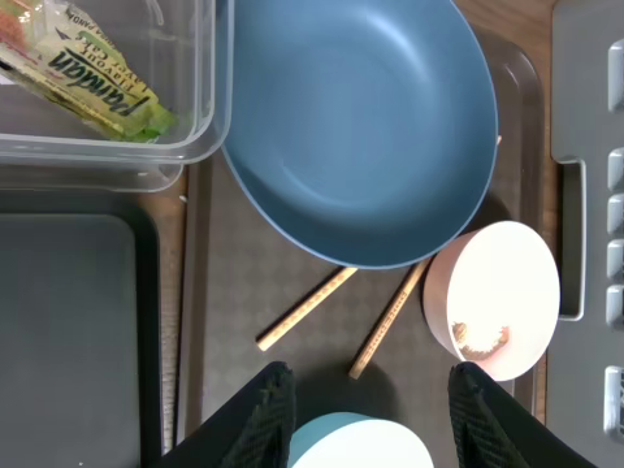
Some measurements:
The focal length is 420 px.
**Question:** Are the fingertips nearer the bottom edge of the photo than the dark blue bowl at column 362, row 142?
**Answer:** yes

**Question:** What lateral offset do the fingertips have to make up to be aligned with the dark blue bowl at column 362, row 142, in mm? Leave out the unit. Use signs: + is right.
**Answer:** -5

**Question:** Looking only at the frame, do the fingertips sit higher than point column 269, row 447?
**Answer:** yes

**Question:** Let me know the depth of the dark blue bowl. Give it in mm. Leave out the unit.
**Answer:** 308

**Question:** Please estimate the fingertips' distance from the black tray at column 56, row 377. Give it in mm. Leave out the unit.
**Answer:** 207

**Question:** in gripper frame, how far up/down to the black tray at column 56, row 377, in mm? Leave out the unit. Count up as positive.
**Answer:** -90

